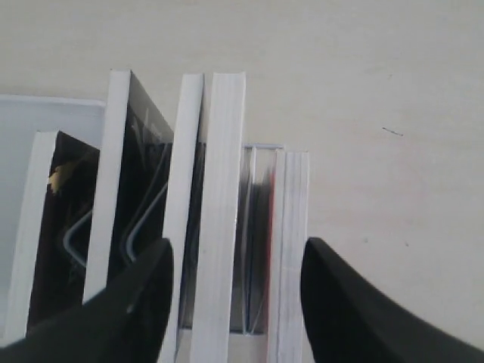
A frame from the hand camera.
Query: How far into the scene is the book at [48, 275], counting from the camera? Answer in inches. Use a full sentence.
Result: Seen from the camera, the book at [48, 275] lies at a depth of 7.7 in.
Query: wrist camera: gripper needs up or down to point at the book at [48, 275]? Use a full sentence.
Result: To point straight at the book at [48, 275], the robot's hand shifts in its camera picture down.
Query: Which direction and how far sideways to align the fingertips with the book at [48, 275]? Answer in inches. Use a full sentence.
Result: The left-right offset of the book at [48, 275] with respect to the end effector is 3.9 in to the left.
